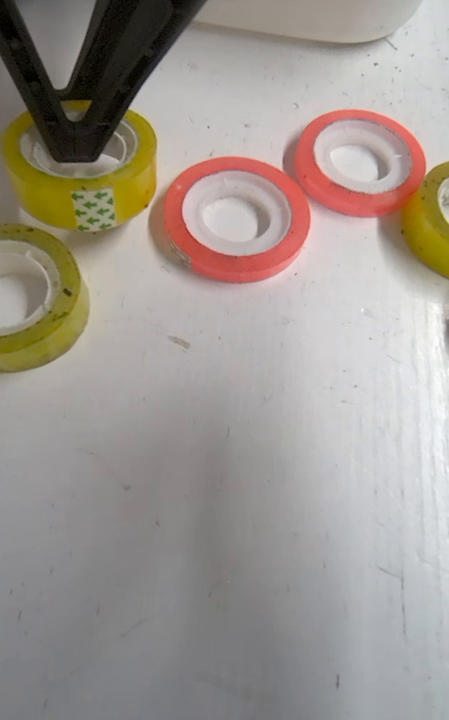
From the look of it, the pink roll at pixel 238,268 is 17.3 cm from the camera.
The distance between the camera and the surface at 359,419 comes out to 16.5 cm.
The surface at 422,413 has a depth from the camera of 16.7 cm.
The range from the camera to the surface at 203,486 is 15.5 cm.
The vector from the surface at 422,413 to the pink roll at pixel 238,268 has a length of 8.0 cm.
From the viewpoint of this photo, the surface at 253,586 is 14.7 cm away.
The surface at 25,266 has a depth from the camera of 17.1 cm.
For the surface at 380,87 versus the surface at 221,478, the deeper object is the surface at 380,87.
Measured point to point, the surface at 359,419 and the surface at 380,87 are 16.1 cm apart.
